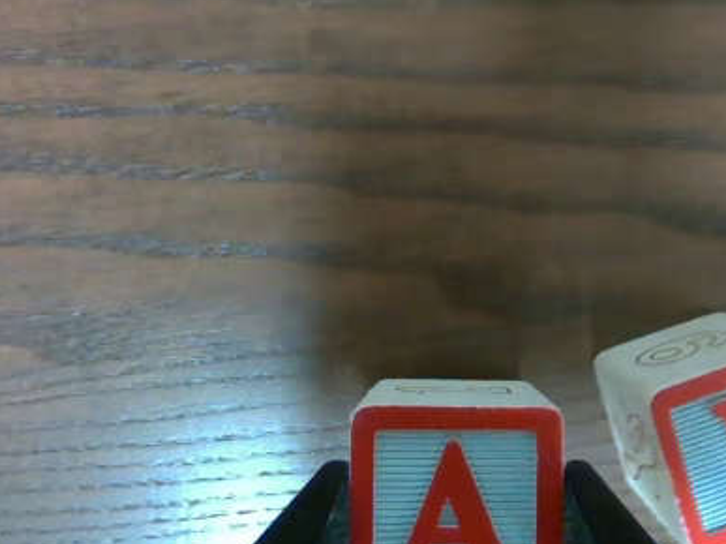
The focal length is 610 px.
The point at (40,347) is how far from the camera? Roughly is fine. The depth is 13 centimeters.
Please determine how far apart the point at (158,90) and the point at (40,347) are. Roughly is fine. 6 centimeters
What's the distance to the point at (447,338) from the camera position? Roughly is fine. It's about 12 centimeters away.
